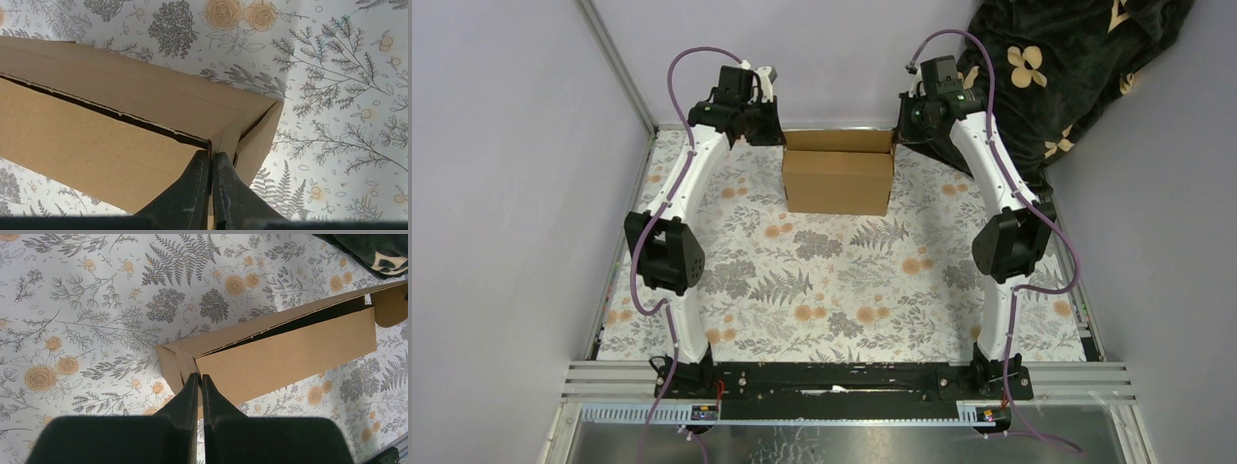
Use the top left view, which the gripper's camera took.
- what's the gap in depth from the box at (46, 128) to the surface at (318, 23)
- 11.1 cm
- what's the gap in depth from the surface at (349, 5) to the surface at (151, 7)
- 6.9 cm
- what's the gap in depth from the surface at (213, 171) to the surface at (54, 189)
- 36.1 cm
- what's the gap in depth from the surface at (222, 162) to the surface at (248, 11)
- 23.0 cm
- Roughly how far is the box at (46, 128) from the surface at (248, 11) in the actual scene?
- 22.8 cm
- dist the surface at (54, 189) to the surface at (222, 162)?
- 42.7 cm
